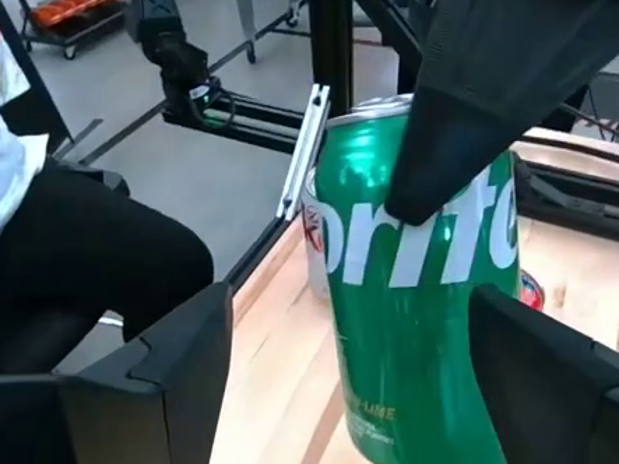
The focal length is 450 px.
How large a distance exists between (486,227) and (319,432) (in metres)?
0.268

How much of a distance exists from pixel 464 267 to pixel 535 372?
4.3cm

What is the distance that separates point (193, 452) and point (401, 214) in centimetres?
7.4

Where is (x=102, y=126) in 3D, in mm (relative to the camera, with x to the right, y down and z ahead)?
(-937, -479, 2044)

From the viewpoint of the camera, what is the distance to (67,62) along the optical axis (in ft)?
8.560

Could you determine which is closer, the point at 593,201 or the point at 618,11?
the point at 618,11

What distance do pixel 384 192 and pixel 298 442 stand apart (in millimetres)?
270

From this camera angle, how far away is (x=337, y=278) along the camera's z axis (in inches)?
5.09

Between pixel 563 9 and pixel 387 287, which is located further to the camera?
pixel 387 287

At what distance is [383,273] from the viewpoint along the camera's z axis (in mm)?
121

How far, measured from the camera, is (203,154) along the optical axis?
1897mm

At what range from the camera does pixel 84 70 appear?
2511 mm

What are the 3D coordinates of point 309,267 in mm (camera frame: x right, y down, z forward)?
(0, 34, 431)

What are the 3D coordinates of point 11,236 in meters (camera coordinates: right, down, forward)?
(-0.324, 0.005, 0.491)

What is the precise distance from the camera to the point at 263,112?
1.991ft

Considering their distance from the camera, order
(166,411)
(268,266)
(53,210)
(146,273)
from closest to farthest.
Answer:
(166,411) → (268,266) → (53,210) → (146,273)

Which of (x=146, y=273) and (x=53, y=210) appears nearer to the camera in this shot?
(x=53, y=210)

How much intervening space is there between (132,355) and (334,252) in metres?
0.070

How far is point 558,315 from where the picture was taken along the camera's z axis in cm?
39.3

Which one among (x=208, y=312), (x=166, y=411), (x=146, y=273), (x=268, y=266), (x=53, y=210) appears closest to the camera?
(x=166, y=411)

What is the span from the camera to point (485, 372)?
9.4cm

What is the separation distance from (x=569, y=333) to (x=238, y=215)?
155.0cm

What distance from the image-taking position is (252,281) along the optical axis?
447 mm
